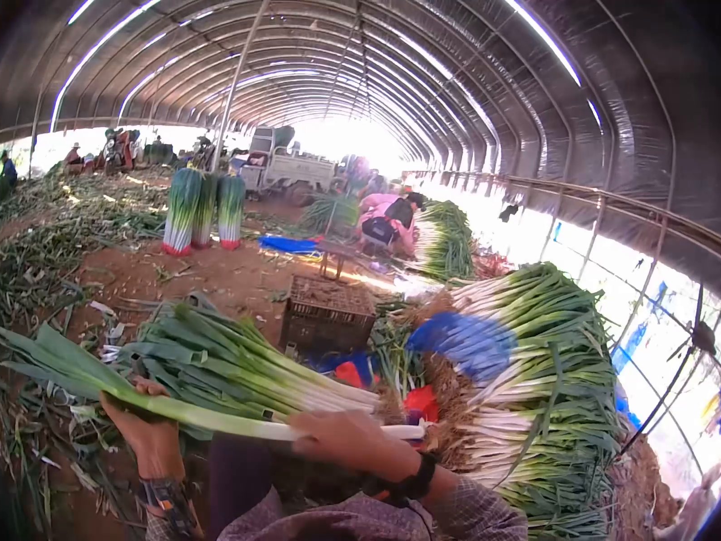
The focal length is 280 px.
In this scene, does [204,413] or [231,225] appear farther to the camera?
[231,225]

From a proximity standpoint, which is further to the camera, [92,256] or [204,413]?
[92,256]

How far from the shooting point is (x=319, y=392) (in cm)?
71.8

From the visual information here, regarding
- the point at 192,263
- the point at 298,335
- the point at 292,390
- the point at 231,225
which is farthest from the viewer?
the point at 231,225

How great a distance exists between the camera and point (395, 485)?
0.276 metres

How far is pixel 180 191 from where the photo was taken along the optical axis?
63.03 inches

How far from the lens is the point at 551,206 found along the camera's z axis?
348.3cm

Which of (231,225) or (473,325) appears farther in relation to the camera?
(231,225)

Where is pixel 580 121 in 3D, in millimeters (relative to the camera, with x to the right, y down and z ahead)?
(2963, -2062, 2439)

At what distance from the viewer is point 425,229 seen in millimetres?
3410

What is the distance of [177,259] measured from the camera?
1.755m

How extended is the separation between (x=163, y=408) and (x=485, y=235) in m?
5.873

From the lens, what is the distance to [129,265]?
4.451 ft

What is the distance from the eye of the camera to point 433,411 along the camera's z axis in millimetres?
1033

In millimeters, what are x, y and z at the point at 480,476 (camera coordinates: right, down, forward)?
(494, 821, 812)

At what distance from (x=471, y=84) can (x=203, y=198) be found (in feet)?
17.711

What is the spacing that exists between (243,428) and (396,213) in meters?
2.722

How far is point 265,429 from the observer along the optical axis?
29.8 centimetres

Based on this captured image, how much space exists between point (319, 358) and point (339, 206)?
213.3 centimetres

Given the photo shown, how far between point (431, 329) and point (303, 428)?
1.093 metres

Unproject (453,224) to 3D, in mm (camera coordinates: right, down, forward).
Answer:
(1232, -619, 3490)

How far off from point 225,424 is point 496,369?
1002 millimetres

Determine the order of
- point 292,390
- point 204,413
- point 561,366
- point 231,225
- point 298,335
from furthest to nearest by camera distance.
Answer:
point 231,225 > point 298,335 > point 561,366 > point 292,390 > point 204,413
